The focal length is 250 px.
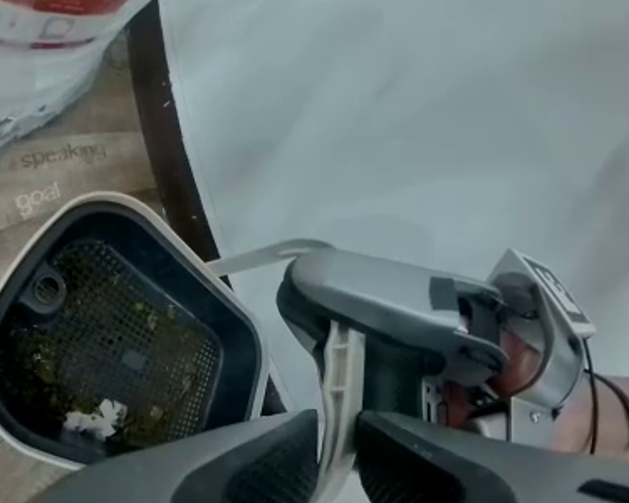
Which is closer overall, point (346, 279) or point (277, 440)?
point (277, 440)

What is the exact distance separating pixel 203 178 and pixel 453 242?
357mm

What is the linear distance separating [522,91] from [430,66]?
0.349 ft

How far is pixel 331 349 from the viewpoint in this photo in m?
0.099

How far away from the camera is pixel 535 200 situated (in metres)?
0.234

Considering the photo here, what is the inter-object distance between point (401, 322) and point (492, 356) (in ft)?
0.154

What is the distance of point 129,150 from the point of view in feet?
1.162

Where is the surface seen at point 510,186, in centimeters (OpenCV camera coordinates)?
(22.0, -8.1, 24.3)

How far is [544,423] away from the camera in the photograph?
0.069 metres

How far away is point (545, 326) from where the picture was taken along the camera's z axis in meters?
0.088

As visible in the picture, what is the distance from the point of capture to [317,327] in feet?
0.383

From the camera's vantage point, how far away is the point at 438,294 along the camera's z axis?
3.89 inches

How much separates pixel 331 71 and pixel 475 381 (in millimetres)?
335

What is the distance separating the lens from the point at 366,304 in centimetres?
9.9

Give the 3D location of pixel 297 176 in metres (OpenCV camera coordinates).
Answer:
(-0.022, -0.096, 0.325)

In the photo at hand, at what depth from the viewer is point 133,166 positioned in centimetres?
35.9

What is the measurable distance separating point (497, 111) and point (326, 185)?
0.216 meters

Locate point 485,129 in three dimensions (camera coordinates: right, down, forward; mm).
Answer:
(184, -141, 238)

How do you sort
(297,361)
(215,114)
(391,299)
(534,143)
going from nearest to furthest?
(391,299), (534,143), (215,114), (297,361)

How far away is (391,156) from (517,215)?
6.40 inches

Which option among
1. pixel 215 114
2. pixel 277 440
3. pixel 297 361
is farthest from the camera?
pixel 297 361

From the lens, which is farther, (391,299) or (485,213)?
(485,213)

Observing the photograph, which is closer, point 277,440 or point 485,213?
point 277,440
